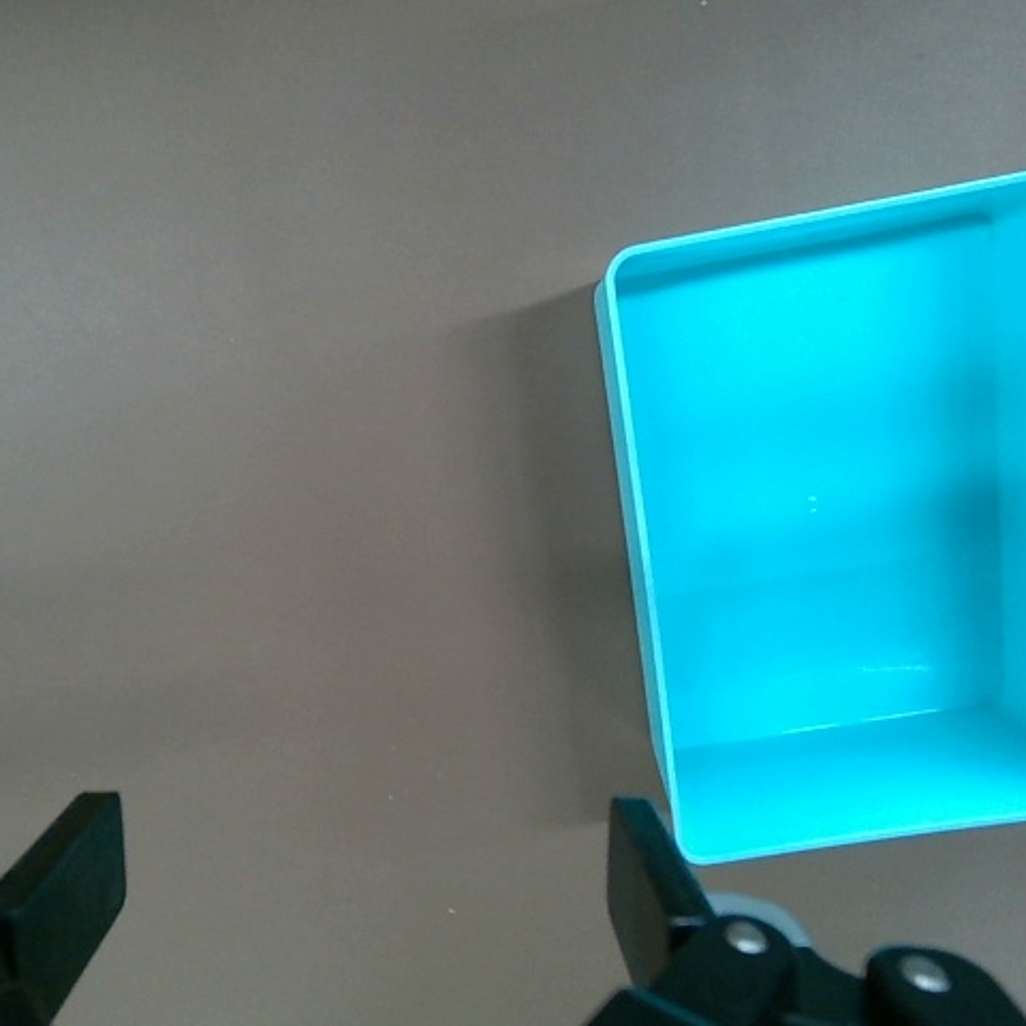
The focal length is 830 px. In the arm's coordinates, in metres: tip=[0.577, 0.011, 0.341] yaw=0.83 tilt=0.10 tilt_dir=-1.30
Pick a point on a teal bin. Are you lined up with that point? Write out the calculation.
Teal bin: pixel (858, 394)
Going straight down, the gripper lands at: (435, 498)
Offset right in the image ≈ 0.245 m
Offset up in the image ≈ 0.061 m
Image right, in the arm's axes = (cos(yaw), sin(yaw)) = (cos(0.83), sin(0.83)) = (0.675, 0.738)
Image up, in the arm's axes = (-sin(yaw), cos(yaw)) = (-0.738, 0.675)
Move = offset right × image right + offset up × image up = 0.245 × (0.675, 0.738) + 0.061 × (-0.738, 0.675) = (0.120, 0.222) m
Target = tip + move = (0.577, 0.011) + (0.120, 0.222) = (0.697, 0.233) m
Length of the move = √(0.120² + 0.222²) = 0.252 m
Lined up (within 0.02 m)? 0.252 ≥ 0.02, so no
